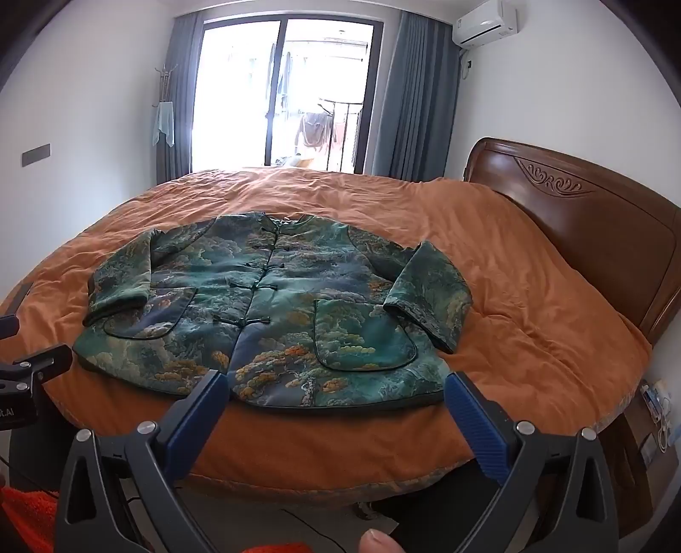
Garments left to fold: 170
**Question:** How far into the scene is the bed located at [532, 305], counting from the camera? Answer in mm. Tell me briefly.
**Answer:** Somewhere near 539mm.

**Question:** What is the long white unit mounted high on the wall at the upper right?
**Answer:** It is an air conditioner.

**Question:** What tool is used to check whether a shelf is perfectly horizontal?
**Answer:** A spirit level

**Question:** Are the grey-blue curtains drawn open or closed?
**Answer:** The curtains are drawn open to the sides.

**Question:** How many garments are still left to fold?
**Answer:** 170 garments

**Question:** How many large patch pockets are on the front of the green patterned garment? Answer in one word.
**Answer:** Two

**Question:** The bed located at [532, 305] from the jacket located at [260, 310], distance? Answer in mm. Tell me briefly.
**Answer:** roughly 655mm

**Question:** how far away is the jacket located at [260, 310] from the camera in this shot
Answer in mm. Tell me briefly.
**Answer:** The camera is 414mm from the jacket located at [260, 310].

